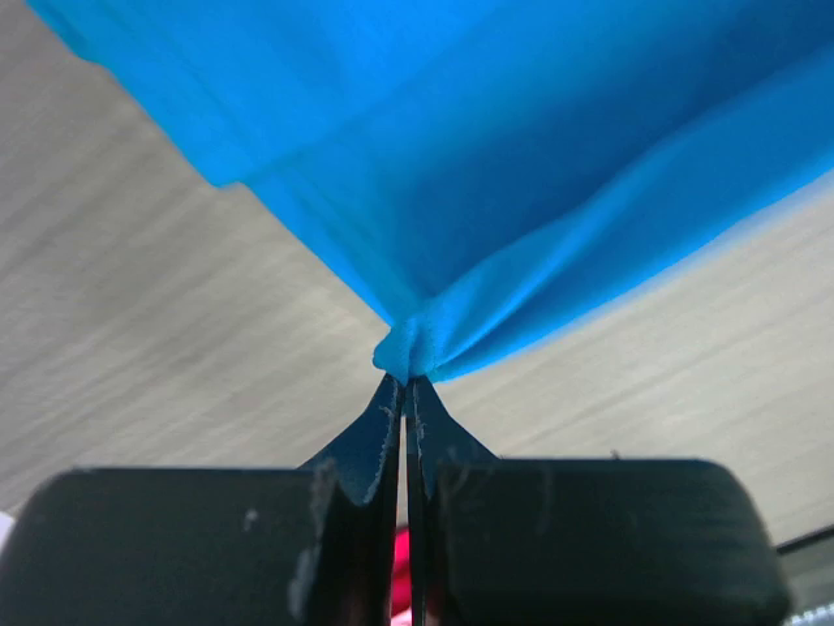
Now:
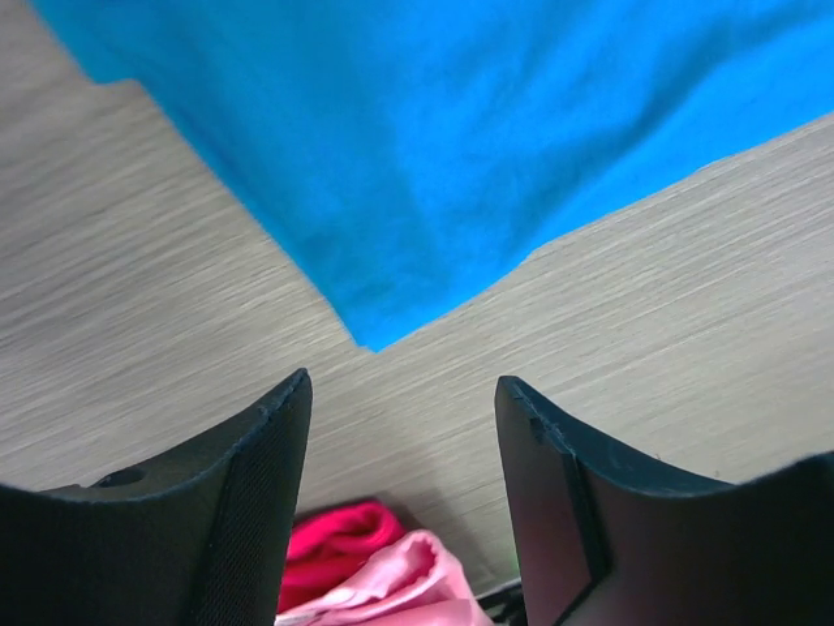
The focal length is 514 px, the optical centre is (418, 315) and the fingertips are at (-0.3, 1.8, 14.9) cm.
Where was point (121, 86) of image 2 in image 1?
[233, 187]
